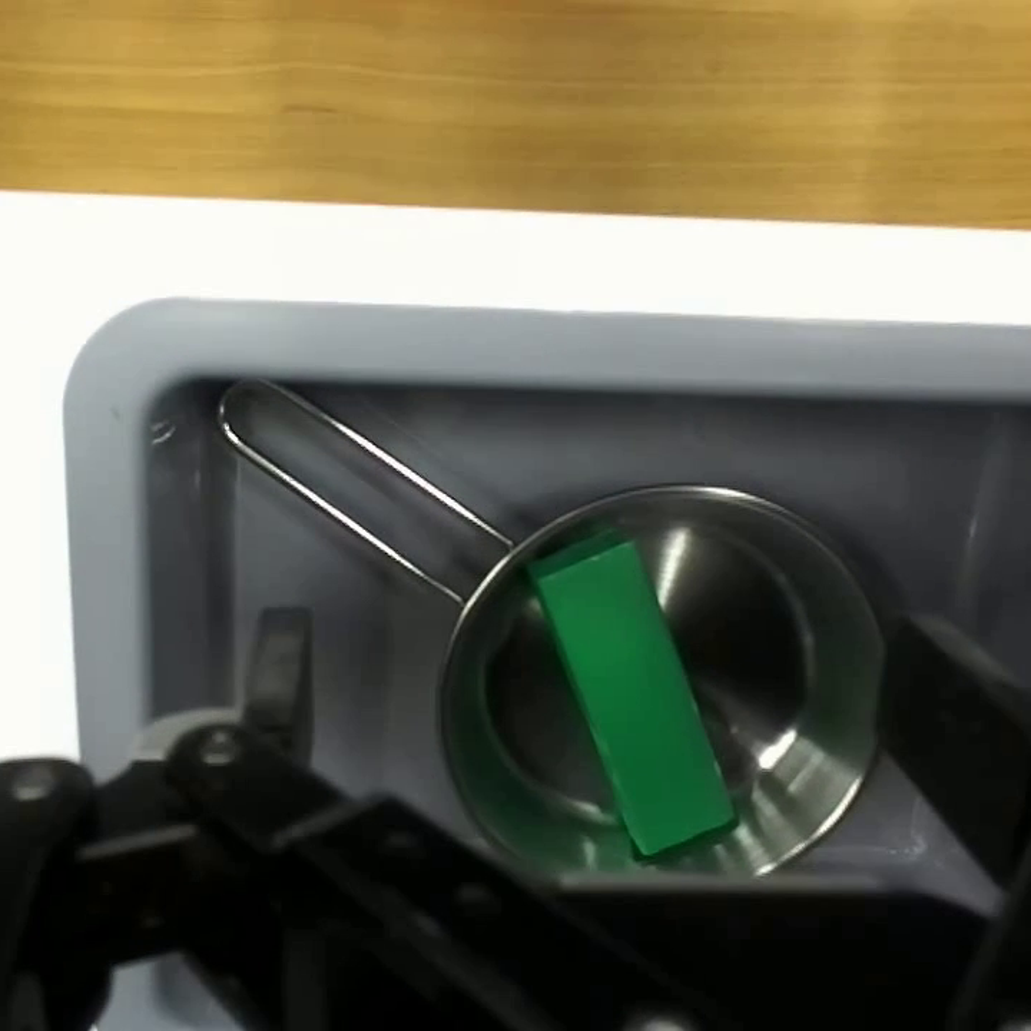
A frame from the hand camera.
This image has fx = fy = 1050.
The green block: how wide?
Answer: 30 mm
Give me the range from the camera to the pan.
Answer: 292 mm
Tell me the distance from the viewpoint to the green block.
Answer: 284 mm
